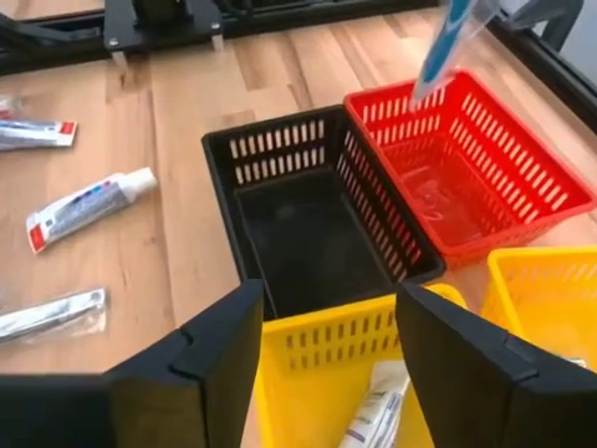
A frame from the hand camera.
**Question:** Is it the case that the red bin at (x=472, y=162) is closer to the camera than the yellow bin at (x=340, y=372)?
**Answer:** nope

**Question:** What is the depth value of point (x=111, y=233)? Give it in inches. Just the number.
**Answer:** 12.1

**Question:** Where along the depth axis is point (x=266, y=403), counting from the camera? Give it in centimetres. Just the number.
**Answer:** 18.4

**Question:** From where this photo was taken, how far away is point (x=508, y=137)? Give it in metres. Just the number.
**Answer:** 0.300

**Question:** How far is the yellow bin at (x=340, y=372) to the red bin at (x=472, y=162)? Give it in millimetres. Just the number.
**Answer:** 206

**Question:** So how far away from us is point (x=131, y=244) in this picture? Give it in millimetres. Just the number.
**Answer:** 300

